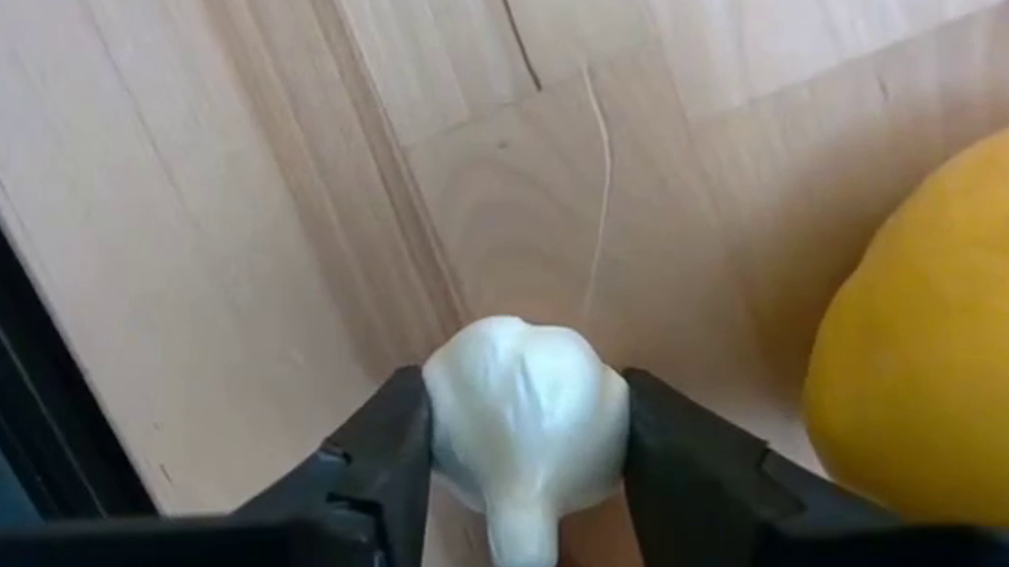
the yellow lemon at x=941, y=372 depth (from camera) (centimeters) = 5.8
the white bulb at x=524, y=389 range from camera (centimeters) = 8.8
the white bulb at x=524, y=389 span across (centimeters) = 3.1
